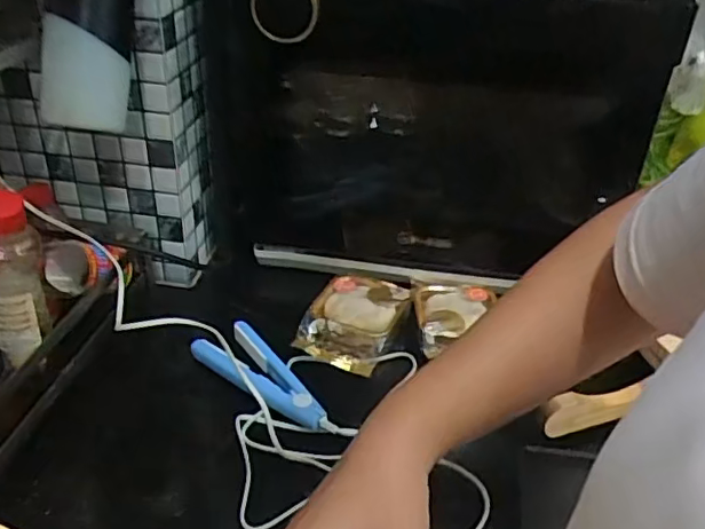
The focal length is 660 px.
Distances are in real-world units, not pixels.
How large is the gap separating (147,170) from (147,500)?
1.204ft

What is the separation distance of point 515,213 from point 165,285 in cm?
58.6

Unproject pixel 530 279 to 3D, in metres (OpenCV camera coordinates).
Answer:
(0.106, 0.009, 0.396)

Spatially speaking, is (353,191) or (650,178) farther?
(353,191)

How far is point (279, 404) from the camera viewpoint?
60.2 centimetres

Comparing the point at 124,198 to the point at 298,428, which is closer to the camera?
the point at 298,428

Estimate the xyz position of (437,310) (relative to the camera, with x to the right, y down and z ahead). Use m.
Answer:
(0.091, 0.049, 0.704)

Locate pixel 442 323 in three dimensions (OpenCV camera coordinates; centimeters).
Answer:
(9.3, 6.1, 68.5)

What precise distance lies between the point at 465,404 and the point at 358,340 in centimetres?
32.7

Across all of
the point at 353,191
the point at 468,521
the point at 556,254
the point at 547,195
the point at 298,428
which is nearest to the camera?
the point at 556,254

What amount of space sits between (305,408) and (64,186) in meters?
0.380

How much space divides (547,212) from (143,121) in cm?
69.8

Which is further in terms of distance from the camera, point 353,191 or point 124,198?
point 353,191

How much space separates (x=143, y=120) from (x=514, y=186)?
0.589 meters

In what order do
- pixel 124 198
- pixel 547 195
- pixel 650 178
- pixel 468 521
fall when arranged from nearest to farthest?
1. pixel 468 521
2. pixel 650 178
3. pixel 124 198
4. pixel 547 195

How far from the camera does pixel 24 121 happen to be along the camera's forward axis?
2.278 ft

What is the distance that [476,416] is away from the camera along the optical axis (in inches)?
13.99

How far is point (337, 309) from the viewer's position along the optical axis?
694 millimetres

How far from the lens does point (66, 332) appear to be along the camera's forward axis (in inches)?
23.97

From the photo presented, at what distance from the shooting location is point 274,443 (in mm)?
590

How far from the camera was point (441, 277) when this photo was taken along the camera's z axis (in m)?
0.753

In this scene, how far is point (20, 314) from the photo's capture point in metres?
0.519

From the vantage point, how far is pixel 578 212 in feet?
3.783
